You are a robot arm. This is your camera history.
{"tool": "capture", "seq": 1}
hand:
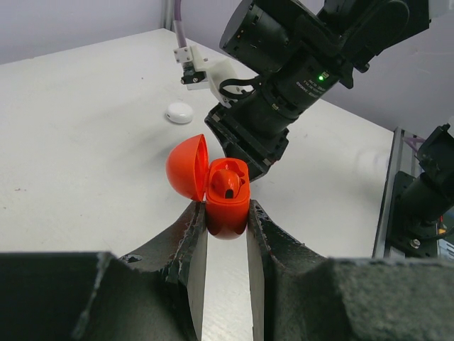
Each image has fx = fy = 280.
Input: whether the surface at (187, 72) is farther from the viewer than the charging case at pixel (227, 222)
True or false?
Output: true
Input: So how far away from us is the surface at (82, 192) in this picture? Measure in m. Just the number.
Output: 0.346
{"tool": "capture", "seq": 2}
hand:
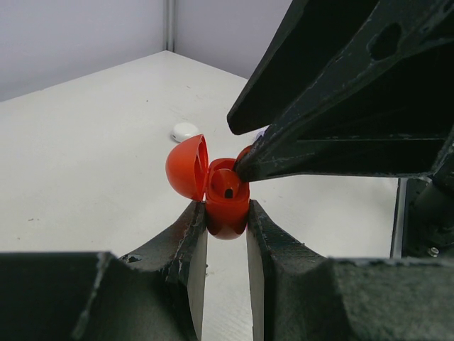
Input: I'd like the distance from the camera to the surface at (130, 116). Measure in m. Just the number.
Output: 0.541
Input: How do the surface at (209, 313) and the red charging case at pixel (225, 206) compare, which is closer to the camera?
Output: red charging case at pixel (225, 206)
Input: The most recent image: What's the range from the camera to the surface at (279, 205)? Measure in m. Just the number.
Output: 0.420
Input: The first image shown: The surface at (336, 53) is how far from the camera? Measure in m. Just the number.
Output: 0.245
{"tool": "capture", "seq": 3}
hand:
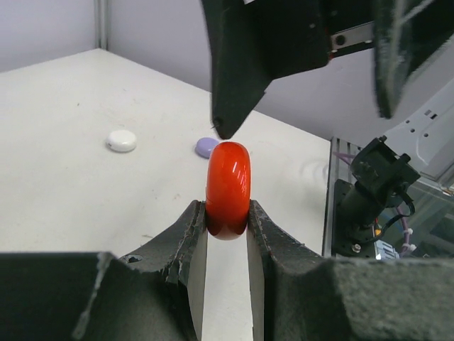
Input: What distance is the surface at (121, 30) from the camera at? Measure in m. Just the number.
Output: 0.787
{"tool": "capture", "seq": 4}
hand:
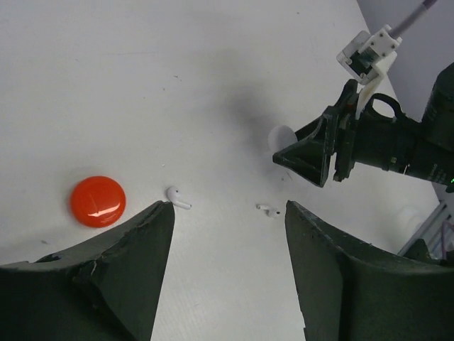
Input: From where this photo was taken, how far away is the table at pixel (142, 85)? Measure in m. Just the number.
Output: 0.327
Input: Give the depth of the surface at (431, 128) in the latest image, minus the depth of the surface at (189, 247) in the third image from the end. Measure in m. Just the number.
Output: 0.162
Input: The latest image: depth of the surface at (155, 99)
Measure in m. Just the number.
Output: 0.332
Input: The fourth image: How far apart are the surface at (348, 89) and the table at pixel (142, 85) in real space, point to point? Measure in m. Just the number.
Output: 0.237
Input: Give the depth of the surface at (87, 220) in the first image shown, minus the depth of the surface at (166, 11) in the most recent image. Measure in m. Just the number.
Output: -0.050
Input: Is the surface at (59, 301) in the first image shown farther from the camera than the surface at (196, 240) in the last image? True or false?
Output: false
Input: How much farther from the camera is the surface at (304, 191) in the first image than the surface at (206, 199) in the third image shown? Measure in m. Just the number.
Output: 0.311
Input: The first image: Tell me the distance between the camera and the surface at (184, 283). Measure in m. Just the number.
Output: 0.073
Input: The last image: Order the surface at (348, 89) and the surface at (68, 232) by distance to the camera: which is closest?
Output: surface at (68, 232)
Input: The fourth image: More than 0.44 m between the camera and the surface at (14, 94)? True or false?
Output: false
